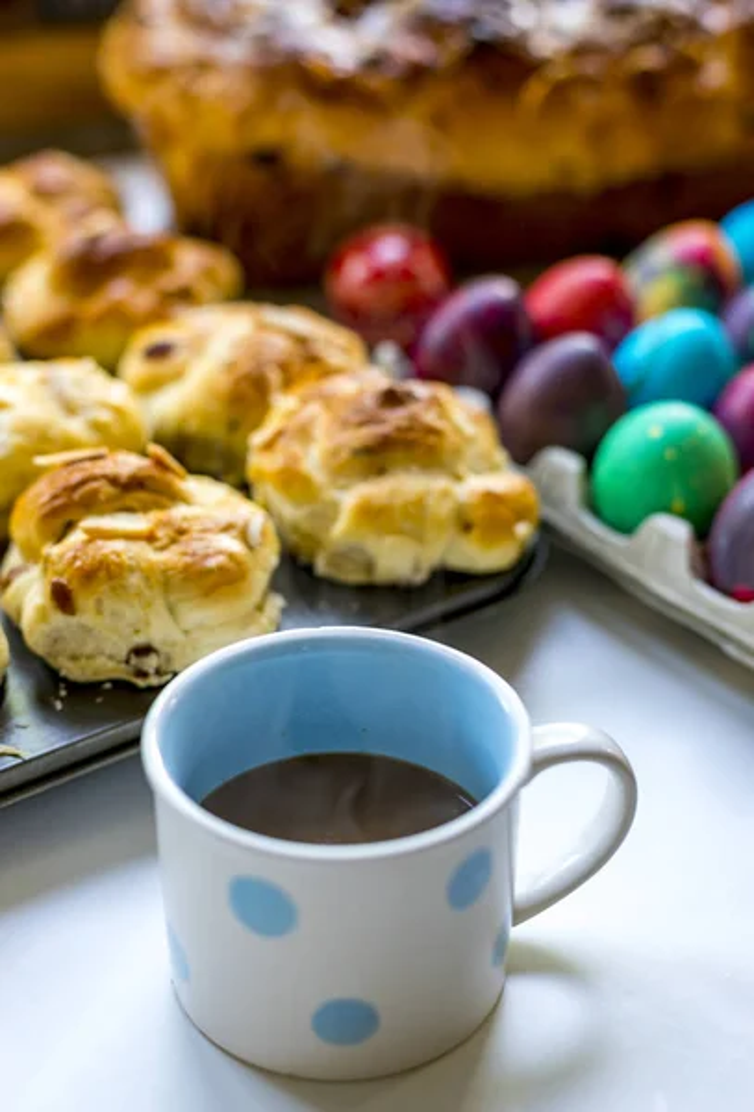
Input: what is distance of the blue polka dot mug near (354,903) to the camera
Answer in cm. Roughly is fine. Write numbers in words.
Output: Forty-four centimetres.
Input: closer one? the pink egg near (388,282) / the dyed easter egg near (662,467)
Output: The dyed easter egg.
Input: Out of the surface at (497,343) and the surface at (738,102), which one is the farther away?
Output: The surface at (738,102).
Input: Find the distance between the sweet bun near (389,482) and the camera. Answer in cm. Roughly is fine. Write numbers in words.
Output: Sixty centimetres.
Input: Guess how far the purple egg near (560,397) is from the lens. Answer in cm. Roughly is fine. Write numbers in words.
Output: Sixty-five centimetres.
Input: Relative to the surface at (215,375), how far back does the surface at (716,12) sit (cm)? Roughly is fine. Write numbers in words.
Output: Fifteen centimetres.
